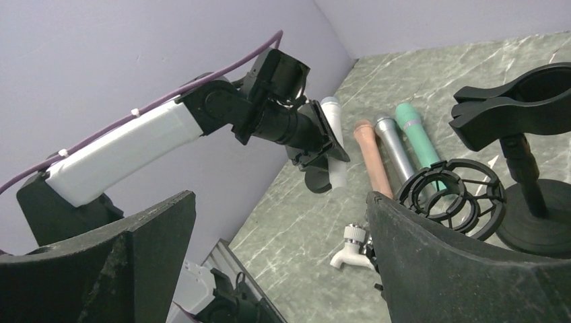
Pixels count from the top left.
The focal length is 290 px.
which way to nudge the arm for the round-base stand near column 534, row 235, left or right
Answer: Easy: right.
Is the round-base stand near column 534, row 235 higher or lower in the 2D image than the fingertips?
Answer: In the 2D image, the round-base stand near column 534, row 235 appears lower than the fingertips.
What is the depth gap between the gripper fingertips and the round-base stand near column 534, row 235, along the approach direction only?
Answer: 3.2 inches along the approach axis.
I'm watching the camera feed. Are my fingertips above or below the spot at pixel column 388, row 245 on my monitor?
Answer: The fingertips appear above the spot at pixel column 388, row 245 in the photo.
